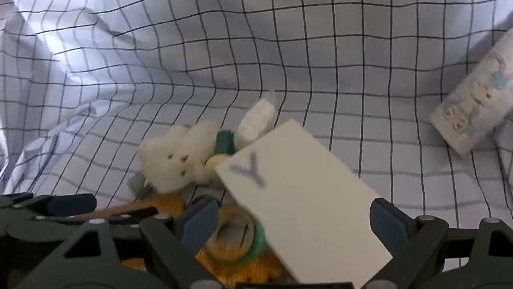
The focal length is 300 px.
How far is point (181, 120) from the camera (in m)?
0.381
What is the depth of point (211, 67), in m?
0.397
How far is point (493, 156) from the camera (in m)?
0.295
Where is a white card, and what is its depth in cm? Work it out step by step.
Pixel: (311, 205)
Edge pixels: (268, 242), (356, 176)
Apparent size = √((356 − 268)² + (242 − 176)²) = 110 px
Physical size ≈ 8.8 cm
Distance from the camera = focal length × physical size ÷ apparent size = 300 × 8.8 ÷ 110 = 24.0 cm
